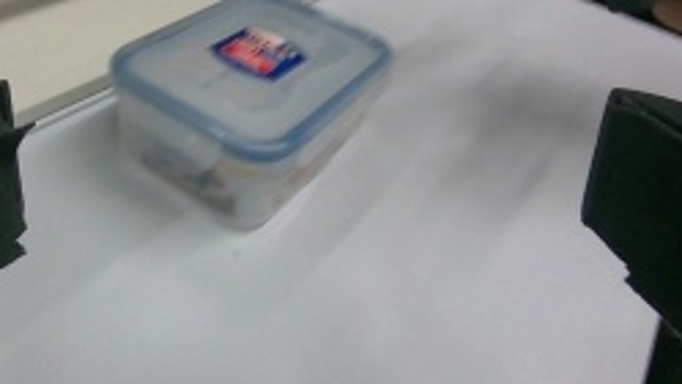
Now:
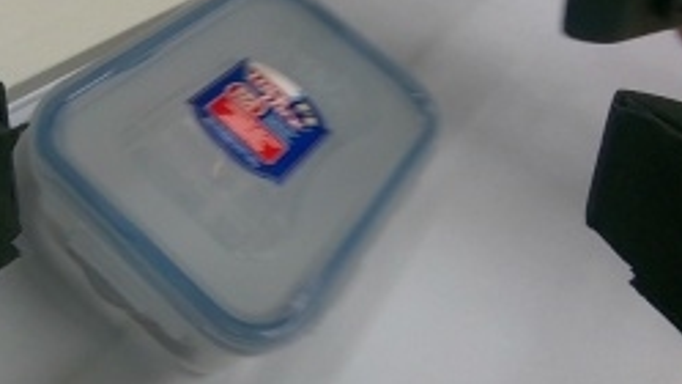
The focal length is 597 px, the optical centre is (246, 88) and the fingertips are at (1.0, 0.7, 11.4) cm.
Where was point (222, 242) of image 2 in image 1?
[239, 107]
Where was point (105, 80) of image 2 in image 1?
[154, 44]
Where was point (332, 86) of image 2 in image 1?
[309, 38]
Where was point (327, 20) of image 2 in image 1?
[302, 10]
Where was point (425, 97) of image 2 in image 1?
[381, 42]
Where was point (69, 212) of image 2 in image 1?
[140, 104]
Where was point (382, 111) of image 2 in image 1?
[347, 49]
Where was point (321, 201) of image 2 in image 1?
[304, 90]
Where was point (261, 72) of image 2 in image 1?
[256, 32]
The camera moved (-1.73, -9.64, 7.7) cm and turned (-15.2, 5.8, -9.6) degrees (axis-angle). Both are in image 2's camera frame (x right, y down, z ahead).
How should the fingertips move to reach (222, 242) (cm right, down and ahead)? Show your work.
Same point in image 1: (239, 107)
Lens distortion: small
Corrected for the turn = (239, 107) rotated by (15.2, -5.8, 9.6) degrees = (188, -60)
Disparity in y = -60 - 242 = -302 px
Pixels from centre = -60 - 88 = -148 px
Depth = (focal length * move down - pixels from centre * move ahead) / disparity = (597 * (-9.64) - (-148) * 7.7) / (-302) = (-5755.08 - (-1139.6)) / (-302) = -4615.48 / (-302) = 15.3 cm
Right of the camera = (x - centre x) * depth / focal length = (222 - 246) * 15.3 / 597 = -0.6 cm
Down from the camera = (y - centre y) * depth / focal length = (242 - 88) * 15.3 / 597 = 3.9 cm
From the fingertips = (right, down, depth) - fingertips = (-0.6, 3.9, 15.3) - (1.0, 0.7, 11.4) = (-1.6, 3.2, 3.9) cm
Between the fingers? no
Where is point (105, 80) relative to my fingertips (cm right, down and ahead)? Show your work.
Same point in image 1: (154, 44)
Lens distortion: small
Corrected for the turn = (154, 44) rotated by (15.2, -5.8, 9.6) degrees = (107, -146)
Disparity in y = -146 - 80 = -226 px
Pixels from centre = -146 - 88 = -234 px
Depth = (focal length * move down - pixels from centre * move ahead) / disparity = (597 * (-9.64) - (-234) * 7.7) / (-226) = (-5755.08 - (-1801.8)) / (-226) = -3953.28 / (-226) = 17.5 cm
Right of the camera = (x - centre x) * depth / focal length = (105 - 246) * 17.5 / 597 = -4.1 cm
Down from the camera = (y - centre y) * depth / focal length = (80 - 88) * 17.5 / 597 = -0.2 cm
From the fingertips = (right, down, depth) - fingertips = (-4.1, -0.2, 17.5) - (1.0, 0.7, 11.4) = (-5.1, -0.9, 6.1) cm
Between the fingers? no
